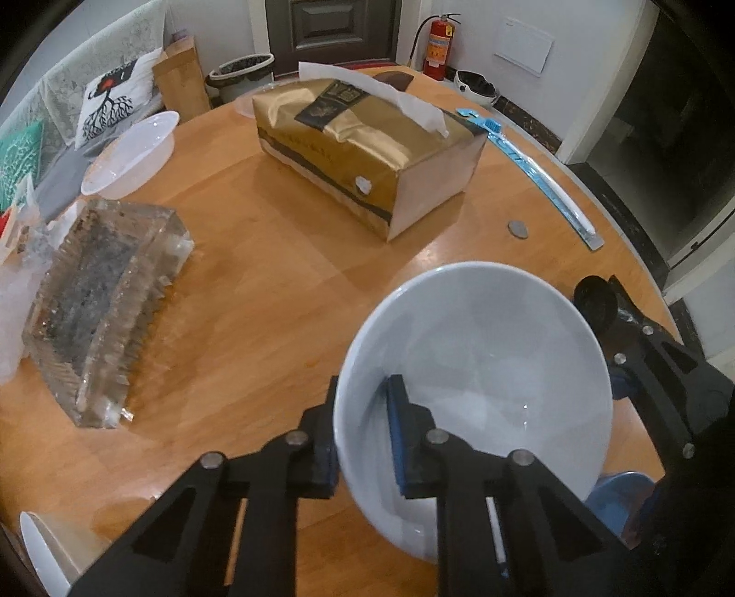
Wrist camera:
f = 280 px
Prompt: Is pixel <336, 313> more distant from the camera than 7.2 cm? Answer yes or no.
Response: Yes.

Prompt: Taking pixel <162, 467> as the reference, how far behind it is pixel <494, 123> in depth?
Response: Roughly 13.1 cm.

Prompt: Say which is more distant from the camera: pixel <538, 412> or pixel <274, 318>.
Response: The more distant is pixel <274, 318>.

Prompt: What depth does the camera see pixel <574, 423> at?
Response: It's 9.8 cm away.

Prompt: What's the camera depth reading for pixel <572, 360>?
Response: The camera is 10.7 cm from pixel <572, 360>.

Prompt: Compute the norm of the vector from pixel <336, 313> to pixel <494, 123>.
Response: Close to 28.8 cm.

